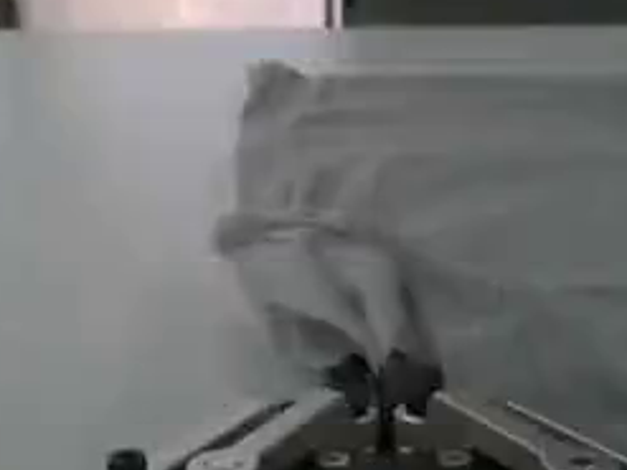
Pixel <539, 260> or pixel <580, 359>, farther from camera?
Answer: pixel <539, 260>
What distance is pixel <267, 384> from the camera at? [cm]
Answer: 27
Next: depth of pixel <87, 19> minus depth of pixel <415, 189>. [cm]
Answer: 140
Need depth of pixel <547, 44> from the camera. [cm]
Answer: 59
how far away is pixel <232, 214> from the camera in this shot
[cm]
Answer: 36
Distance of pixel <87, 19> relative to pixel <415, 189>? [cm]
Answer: 156
